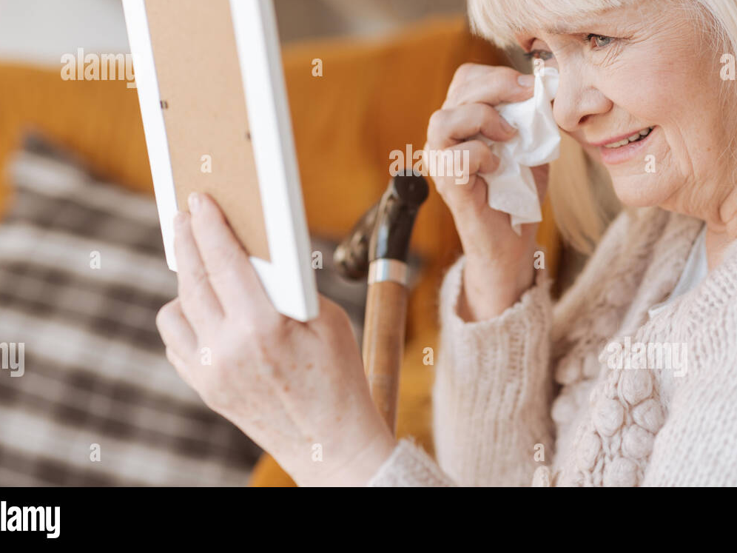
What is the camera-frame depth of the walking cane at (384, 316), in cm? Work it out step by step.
Edges: (423, 176), (387, 426)
Actual size across the view ≈ 24.5 cm
Size in pixels = √((423 - 387)² + (426 - 176)²) = 253 px
Focal length ≈ 920 px
Depth = focal length × actual size / size in pixels = 920 × 24.5 / 253 = 89.1 cm
